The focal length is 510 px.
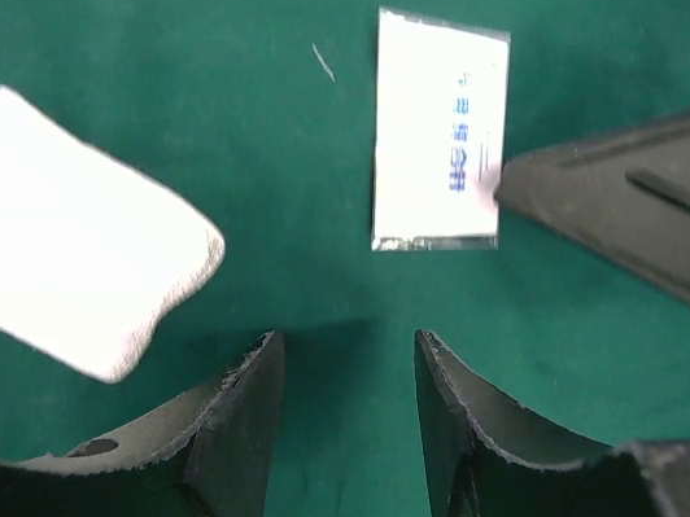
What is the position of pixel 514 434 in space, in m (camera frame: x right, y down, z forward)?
(0.025, 0.026, 0.074)

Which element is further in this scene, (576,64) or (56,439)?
(576,64)

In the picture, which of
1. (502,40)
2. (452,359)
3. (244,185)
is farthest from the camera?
(502,40)

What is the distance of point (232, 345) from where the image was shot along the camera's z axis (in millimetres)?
146

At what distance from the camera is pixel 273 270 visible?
0.485 feet

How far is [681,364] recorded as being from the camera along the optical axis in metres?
0.22

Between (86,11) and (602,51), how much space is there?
173 mm

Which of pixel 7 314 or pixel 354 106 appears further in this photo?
pixel 354 106

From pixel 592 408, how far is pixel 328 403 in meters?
0.12

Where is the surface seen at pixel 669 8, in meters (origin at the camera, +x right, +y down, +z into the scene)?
(0.133, -0.103, 0.196)

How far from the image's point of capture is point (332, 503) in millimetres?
163

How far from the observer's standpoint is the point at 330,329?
0.512ft

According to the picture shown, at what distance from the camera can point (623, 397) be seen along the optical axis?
208 millimetres

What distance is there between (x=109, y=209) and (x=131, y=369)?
43 mm

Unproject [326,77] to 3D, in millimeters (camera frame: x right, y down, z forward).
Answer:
(-5, -53, 147)

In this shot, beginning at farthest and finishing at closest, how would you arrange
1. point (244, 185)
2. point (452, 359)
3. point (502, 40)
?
point (502, 40), point (244, 185), point (452, 359)

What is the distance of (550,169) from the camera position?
0.450ft

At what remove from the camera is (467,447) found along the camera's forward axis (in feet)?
0.23

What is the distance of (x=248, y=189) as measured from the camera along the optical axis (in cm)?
14.3

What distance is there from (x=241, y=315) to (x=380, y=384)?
0.05 metres

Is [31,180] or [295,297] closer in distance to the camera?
[31,180]

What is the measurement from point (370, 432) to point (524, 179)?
0.09 m

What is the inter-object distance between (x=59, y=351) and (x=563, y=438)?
115 millimetres
